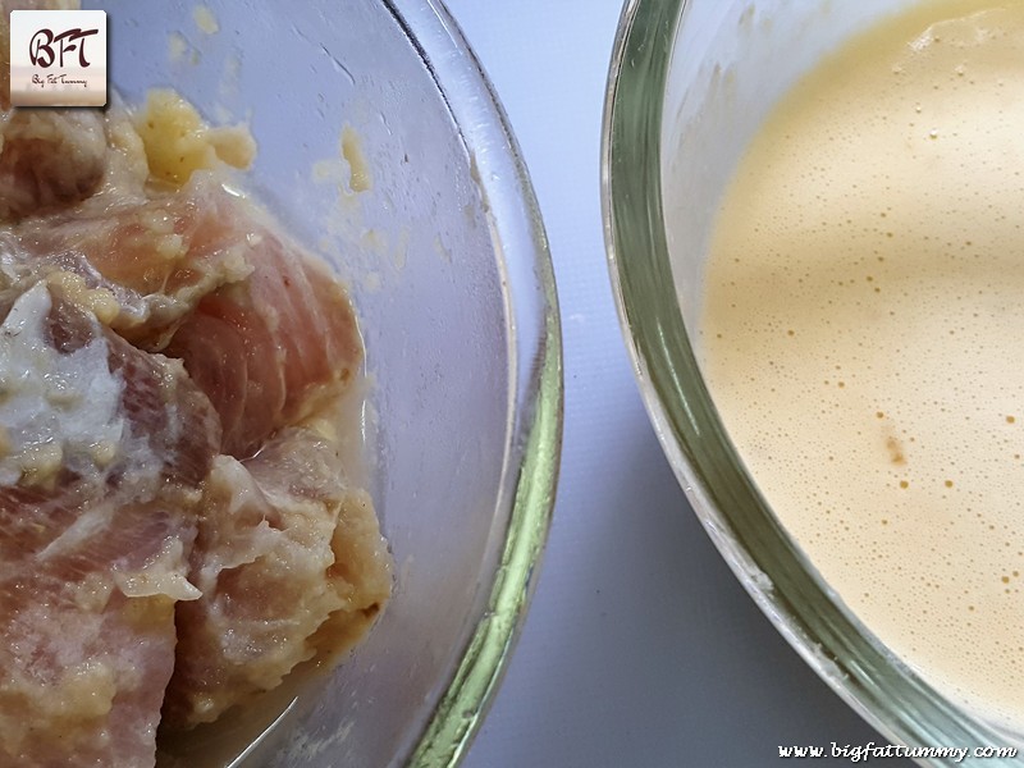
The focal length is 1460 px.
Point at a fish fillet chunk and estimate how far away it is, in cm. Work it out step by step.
Position in the image: (274, 574)
Edges: (195, 725), (336, 446)
Size in the image = sqrt((336 - 195)^2 + (725 - 446)^2) = 313 px
Physical size ≈ 5.5 cm
Depth = focal length * physical size / size in the image = 1460 * 5.5 / 313 = 25.7 cm
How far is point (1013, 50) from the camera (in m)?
0.331
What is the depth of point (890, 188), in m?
0.306
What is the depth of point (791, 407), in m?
0.278
